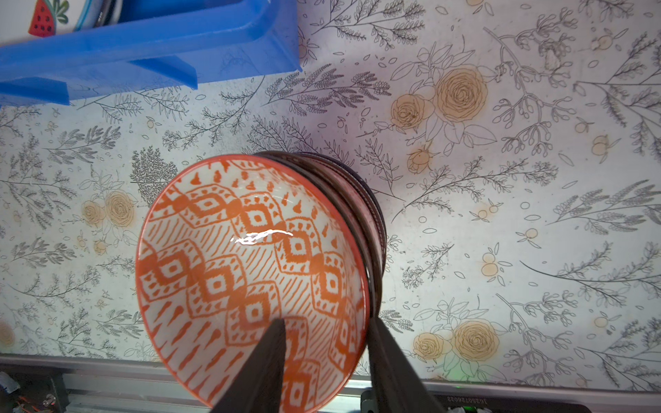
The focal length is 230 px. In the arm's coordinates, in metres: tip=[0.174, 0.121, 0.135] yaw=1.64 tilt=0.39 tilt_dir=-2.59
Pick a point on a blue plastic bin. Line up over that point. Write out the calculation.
Blue plastic bin: at (235, 39)
Where the gripper would land: (336, 291)
Offset right in the picture ≈ -0.051 m
Offset up in the picture ≈ 0.123 m
Picture right, in the arm's axes = (cos(yaw), sin(yaw)) = (cos(1.64), sin(1.64)) = (-0.069, 0.998)
Picture up, in the arm's axes = (-sin(yaw), cos(yaw)) = (-0.998, -0.069)
Move = offset right * picture right + offset up * picture up = -0.051 * (-0.069, 0.998) + 0.123 * (-0.998, -0.069) = (-0.119, -0.059) m
Target = tip + move = (0.174, 0.121) + (-0.119, -0.059) = (0.055, 0.062) m
Length of the move = sqrt((-0.119)^2 + (-0.059)^2) = 0.133 m
Lined up to begin with (within 0.02 m)? 0.133 >= 0.02, so no
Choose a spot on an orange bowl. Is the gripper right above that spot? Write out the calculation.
Orange bowl: at (249, 254)
Where the gripper would land: (336, 291)
Offset right in the picture ≈ -0.057 m
Offset up in the picture ≈ 0.012 m
Picture right, in the arm's axes = (cos(yaw), sin(yaw)) = (cos(1.64), sin(1.64)) = (-0.069, 0.998)
Picture up, in the arm's axes = (-sin(yaw), cos(yaw)) = (-0.998, -0.069)
Move = offset right * picture right + offset up * picture up = -0.057 * (-0.069, 0.998) + 0.012 * (-0.998, -0.069) = (-0.008, -0.058) m
Target = tip + move = (0.174, 0.121) + (-0.008, -0.058) = (0.166, 0.063) m
Length of the move = sqrt((-0.008)^2 + (-0.058)^2) = 0.059 m
Lined up (within 0.02 m)? 0.059 >= 0.02, so no
